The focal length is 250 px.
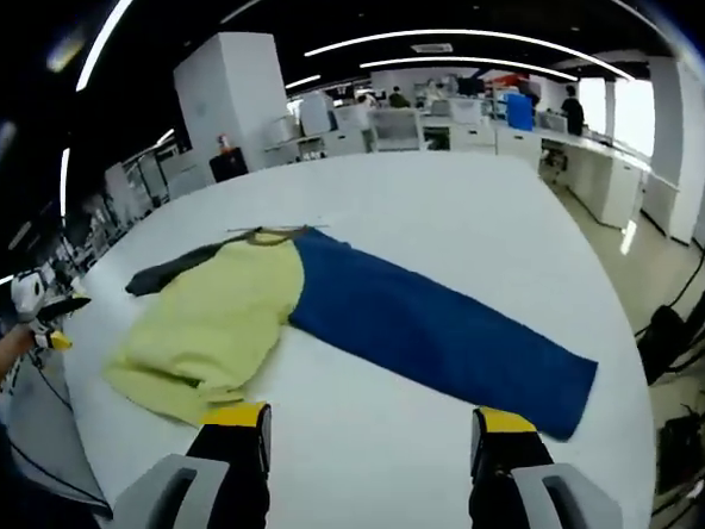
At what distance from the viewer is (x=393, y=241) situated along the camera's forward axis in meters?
0.37

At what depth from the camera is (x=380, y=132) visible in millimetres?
2014

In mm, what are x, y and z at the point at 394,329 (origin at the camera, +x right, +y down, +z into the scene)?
(40, 61, 231)

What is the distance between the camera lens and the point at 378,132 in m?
2.02

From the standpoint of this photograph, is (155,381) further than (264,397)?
Yes

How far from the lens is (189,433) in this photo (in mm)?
168

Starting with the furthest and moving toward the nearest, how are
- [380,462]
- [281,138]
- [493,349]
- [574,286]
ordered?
[281,138] → [574,286] → [493,349] → [380,462]

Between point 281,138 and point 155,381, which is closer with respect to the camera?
point 155,381

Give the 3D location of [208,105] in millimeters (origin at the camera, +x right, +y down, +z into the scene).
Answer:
(-1690, -1921, 2191)

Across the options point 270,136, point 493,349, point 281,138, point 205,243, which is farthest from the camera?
point 270,136

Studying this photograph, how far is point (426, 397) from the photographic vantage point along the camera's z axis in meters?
0.17

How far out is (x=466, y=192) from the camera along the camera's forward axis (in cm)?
48.5

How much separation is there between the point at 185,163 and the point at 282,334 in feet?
12.23

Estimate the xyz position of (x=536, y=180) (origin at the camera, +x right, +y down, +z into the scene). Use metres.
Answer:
(0.481, -0.240, 0.517)

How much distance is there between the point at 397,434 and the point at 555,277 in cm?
26.6

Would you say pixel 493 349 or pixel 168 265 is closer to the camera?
pixel 493 349

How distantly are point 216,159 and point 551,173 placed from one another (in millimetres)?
4280

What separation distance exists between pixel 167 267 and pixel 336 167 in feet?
2.03

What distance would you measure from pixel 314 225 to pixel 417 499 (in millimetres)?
437

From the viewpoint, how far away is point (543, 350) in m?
0.17

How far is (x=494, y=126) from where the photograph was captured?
167.9 centimetres

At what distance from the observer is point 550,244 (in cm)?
29.4

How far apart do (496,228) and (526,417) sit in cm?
29.8
